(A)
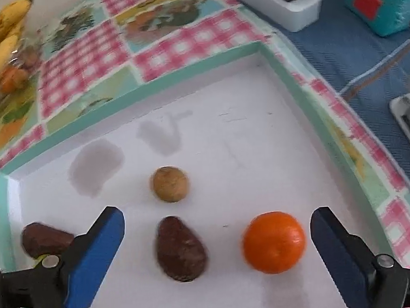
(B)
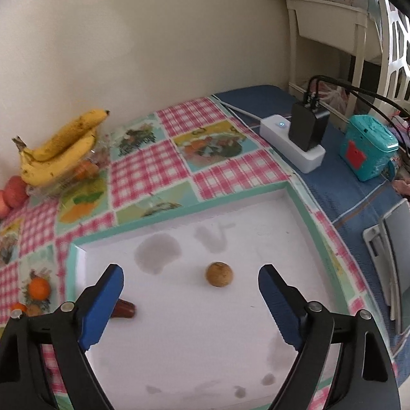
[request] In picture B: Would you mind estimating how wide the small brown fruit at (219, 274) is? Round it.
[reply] 3 cm
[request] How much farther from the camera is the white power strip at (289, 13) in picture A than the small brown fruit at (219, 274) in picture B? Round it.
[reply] 4 cm
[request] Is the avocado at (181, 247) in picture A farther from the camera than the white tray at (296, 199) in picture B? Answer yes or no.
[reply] no
